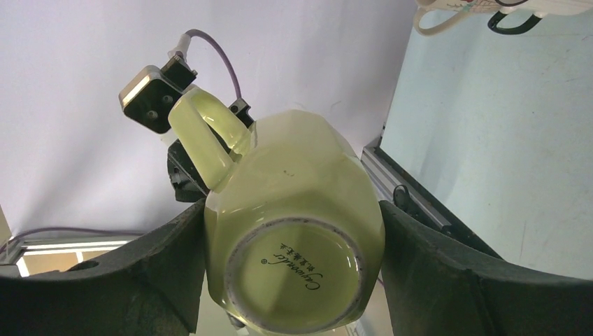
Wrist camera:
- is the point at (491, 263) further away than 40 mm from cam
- Yes.
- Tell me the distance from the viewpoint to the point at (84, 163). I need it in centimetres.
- Around 71.8 cm.
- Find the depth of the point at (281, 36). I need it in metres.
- Around 0.691 m.
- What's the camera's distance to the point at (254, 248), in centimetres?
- Around 9.3 cm.
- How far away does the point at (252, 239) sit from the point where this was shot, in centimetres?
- Around 9.2 cm.
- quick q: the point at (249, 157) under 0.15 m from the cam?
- Yes.
